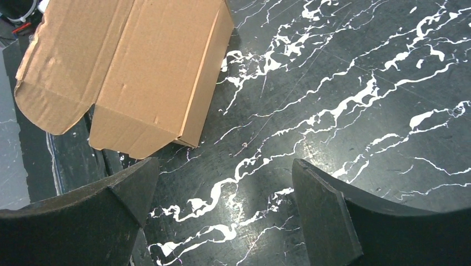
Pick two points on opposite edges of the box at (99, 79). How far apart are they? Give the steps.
Actual span: about 19.9 cm
Endpoints: (16, 79), (216, 79)
Apparent span = 216 - 16 = 200 px
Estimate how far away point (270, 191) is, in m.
0.27
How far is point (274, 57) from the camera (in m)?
0.31
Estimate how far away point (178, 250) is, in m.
0.28
